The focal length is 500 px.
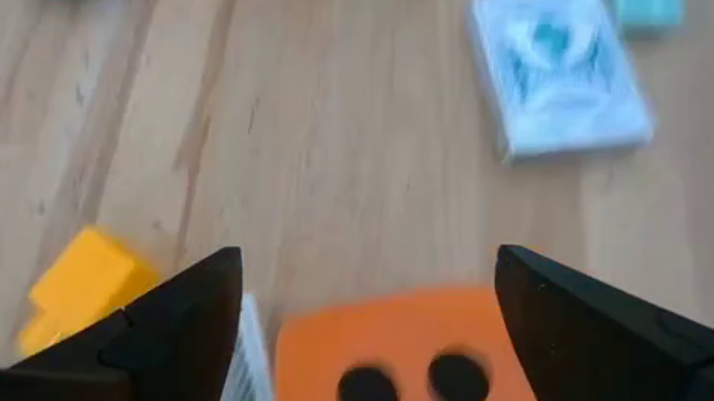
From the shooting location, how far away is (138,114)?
25.5 cm

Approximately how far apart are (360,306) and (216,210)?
0.274 ft

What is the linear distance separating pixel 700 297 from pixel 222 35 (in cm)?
26.6

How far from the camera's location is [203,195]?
0.790ft

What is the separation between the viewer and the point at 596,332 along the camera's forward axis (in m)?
0.07

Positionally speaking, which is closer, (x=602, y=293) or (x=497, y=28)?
(x=602, y=293)

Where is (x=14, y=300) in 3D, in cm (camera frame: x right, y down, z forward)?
(-16.3, 4.8, 22.3)

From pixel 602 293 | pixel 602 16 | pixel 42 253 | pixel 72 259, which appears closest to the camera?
pixel 602 293

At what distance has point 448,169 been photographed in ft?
0.81

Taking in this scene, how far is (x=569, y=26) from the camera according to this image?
249mm

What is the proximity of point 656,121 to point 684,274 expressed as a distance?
0.08 meters

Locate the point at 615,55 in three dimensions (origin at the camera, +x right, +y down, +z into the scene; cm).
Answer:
(12.4, -7.0, 24.4)

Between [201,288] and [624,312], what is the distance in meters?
0.07

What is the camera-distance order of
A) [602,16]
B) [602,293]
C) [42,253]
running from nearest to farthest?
[602,293]
[42,253]
[602,16]

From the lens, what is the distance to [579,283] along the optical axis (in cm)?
8.6

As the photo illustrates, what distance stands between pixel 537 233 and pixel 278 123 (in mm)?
137

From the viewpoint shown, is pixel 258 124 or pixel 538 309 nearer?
pixel 538 309

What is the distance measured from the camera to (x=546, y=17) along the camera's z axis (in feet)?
0.82

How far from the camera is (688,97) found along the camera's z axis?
0.26 m

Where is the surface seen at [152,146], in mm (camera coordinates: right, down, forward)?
(-107, -28, 249)

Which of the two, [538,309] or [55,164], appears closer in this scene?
[538,309]

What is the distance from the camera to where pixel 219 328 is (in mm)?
87
